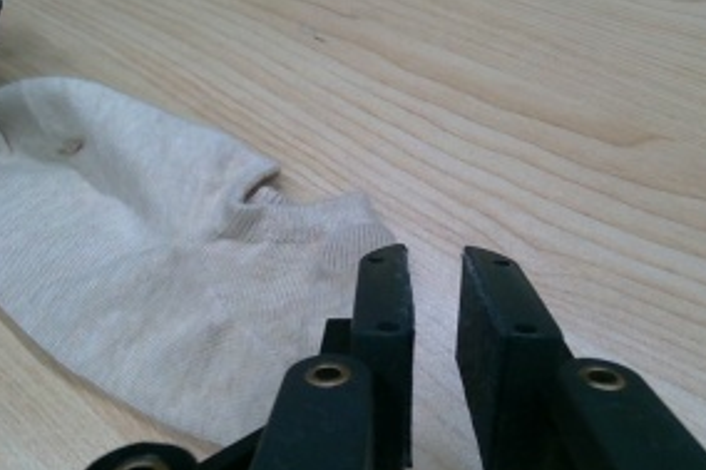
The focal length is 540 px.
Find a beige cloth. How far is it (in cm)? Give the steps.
Position in the image: (105, 215)
Edge pixels: (71, 370), (201, 126)
Span in the image = sqrt((201 - 71)^2 + (370 - 126)^2) = 276 px
Real span ≈ 8.4 cm
Distance = focal length * real span / span in the image = 540 * 8.4 / 276 = 16.4 cm
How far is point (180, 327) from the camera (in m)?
0.143
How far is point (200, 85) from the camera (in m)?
0.210
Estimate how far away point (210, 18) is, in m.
0.238
